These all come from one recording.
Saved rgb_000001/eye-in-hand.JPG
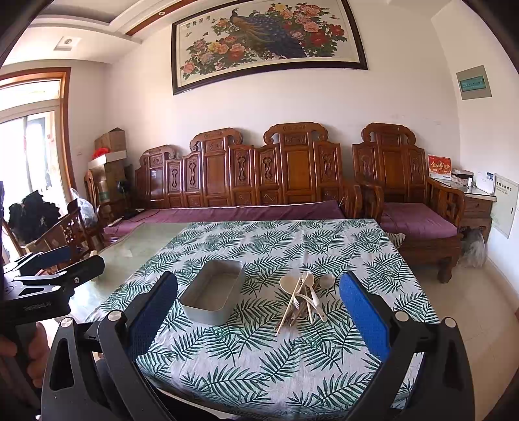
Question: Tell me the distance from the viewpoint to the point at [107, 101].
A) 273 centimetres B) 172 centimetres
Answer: B)

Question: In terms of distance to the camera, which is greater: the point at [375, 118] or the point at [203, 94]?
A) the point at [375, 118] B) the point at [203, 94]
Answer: B)

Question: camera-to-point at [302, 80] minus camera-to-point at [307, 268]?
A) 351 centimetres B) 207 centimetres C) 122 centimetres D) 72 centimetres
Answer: D)

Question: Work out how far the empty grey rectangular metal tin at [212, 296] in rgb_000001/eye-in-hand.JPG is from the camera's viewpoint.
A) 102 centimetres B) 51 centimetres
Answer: B)

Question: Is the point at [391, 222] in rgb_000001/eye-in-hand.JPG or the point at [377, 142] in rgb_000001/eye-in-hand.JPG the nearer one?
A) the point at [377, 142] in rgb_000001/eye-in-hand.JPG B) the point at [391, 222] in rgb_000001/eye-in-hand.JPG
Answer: B)

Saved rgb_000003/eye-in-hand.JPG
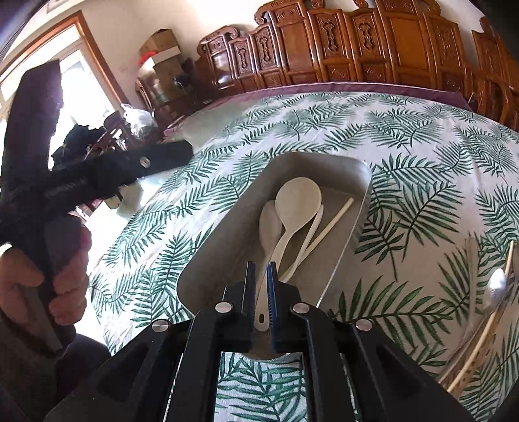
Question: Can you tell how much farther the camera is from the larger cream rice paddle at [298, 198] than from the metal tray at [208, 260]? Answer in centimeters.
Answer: 4 centimetres

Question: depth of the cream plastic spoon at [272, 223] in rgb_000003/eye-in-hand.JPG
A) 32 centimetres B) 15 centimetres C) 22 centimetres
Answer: C)

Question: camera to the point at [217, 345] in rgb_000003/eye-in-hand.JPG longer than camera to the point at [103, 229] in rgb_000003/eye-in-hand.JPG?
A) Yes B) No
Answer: B)

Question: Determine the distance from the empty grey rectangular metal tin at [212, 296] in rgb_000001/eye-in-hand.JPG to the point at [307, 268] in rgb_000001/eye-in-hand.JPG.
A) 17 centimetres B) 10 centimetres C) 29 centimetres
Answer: C)

